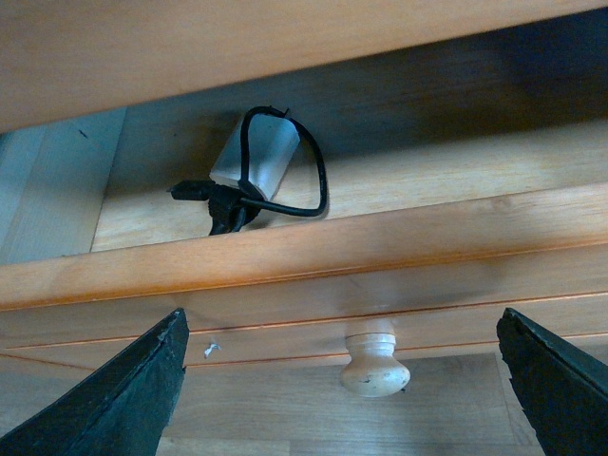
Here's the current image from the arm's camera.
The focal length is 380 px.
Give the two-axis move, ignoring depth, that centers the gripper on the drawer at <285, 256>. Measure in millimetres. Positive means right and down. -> (-12, -22)
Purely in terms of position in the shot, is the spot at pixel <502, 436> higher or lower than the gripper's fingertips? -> lower
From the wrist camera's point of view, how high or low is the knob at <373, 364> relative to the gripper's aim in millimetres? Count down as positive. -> 30
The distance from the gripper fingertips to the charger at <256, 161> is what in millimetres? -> 131
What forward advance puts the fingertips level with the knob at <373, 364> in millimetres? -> 10
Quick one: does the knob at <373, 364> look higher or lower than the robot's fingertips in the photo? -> lower
